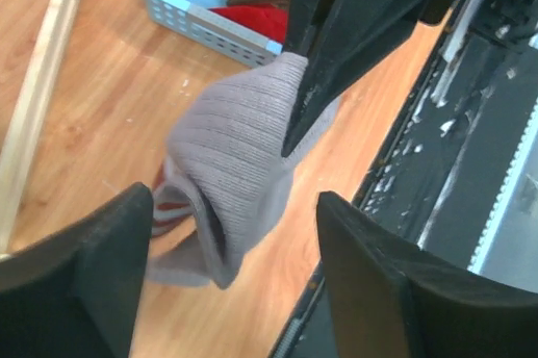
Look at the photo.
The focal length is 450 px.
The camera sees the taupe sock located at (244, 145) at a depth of 14.5 cm.
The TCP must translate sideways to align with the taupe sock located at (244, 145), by 0.3 cm to the right.
